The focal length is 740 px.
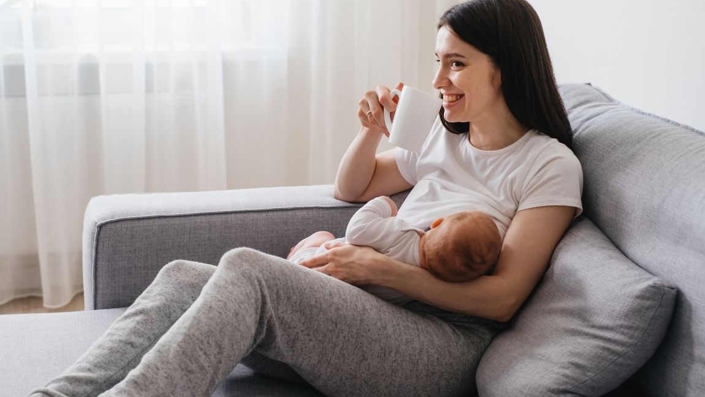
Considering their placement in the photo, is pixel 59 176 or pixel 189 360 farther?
pixel 59 176

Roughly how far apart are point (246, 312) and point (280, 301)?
0.08 meters

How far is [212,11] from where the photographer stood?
273cm

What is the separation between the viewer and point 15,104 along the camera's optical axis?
2.69 meters

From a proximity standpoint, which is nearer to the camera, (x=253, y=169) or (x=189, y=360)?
(x=189, y=360)

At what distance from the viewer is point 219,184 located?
2889mm

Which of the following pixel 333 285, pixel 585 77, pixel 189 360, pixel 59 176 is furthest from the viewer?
pixel 59 176

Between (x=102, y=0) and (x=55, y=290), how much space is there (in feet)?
3.58

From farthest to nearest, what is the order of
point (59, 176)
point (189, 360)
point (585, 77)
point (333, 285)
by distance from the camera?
point (59, 176)
point (585, 77)
point (333, 285)
point (189, 360)

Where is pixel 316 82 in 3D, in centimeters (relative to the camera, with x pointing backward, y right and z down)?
(-290, -14, -45)

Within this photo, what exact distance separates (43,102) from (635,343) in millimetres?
2249

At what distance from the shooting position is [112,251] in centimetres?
179

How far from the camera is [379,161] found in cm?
194

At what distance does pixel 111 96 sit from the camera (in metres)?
2.76

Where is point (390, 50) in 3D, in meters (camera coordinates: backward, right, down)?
(-2.93, 0.15, -0.59)

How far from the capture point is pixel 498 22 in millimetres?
1565

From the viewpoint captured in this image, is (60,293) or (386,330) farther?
(60,293)

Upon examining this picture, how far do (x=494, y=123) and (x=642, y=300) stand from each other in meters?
0.58

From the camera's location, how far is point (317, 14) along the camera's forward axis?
2.83m

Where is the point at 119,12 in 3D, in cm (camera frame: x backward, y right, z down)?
(-272, -85, -68)

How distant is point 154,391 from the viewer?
1.11m

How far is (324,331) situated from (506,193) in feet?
1.72

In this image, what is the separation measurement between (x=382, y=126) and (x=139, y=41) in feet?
4.31
